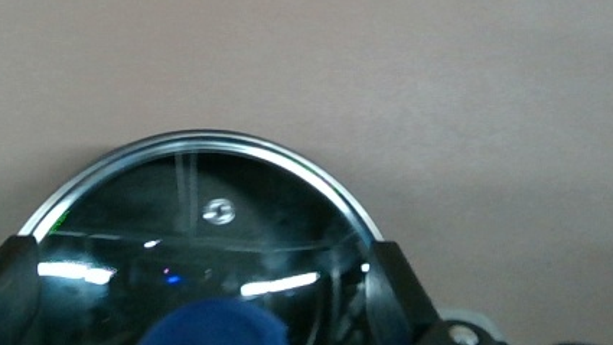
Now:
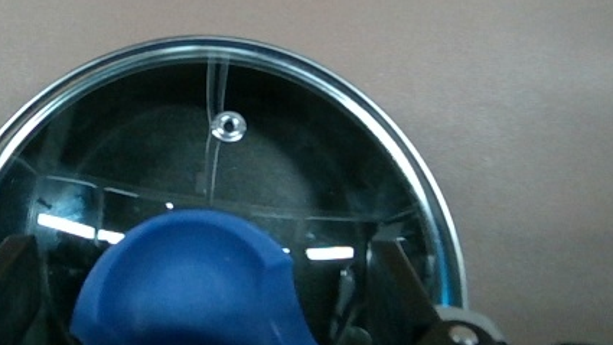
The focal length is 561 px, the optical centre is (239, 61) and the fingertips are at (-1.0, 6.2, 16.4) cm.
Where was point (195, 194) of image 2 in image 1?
[174, 233]
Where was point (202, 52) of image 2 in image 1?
[193, 143]
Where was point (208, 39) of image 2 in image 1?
[197, 131]
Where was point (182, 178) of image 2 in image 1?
[161, 221]
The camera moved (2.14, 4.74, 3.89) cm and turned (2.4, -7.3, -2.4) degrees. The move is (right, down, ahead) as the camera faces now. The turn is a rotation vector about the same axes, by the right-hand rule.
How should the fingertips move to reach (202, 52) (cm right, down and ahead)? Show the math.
Match in image 1: (193, 143)
Lens distortion: small
Without the rotation = (193, 143) rotated by (-2.4, 7.3, 2.4) degrees = (261, 166)
Shift in y = 166 - 52 = 114 px
Pixels from centre = 166 - 61 = 105 px
Depth = (focal length × move down - pixels from centre × move ahead) / shift = (561 × 4.74 - 105 × 3.89) / 114 = (2659.14 - 408.45) / 114 = 2250.69 / 114 = 19.7 cm
Right of the camera = (x - centre x) × depth / focal length = (202 - 239) × 19.7 / 561 = -1.3 cm
Down from the camera = (y - centre y) × depth / focal length = (52 - 61) × 19.7 / 561 = -0.3 cm
Offset = (right, down, depth) - fingertips = (-1.3, -0.3, 19.7) - (-1.0, 6.2, 16.4) = (-0.3, -6.5, 3.3) cm
Between the fingers? no
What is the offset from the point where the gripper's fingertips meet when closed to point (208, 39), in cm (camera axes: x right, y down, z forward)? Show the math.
Match in image 1: (197, 131)
Lens distortion: small
Without the rotation = (197, 131) rotated by (-2.4, 7.3, 2.4) degrees = (265, 155)
Shift in y = 155 - 39 = 116 px
Pixels from centre = 155 - 61 = 94 px
Depth = (focal length × move down - pixels from centre × move ahead) / shift = (561 × 4.74 - 94 × 3.89) / 116 = (2659.14 - 365.66) / 116 = 2293.48 / 116 = 19.8 cm
Right of the camera = (x - centre x) × depth / focal length = (208 - 239) × 19.8 / 561 = -1.1 cm
Down from the camera = (y - centre y) × depth / focal length = (39 - 61) × 19.8 / 561 = -0.8 cm
Offset = (right, down, depth) - fingertips = (-1.1, -0.8, 19.8) - (-1.0, 6.2, 16.4) = (-0.1, -7.0, 3.4) cm
Between the fingers? no
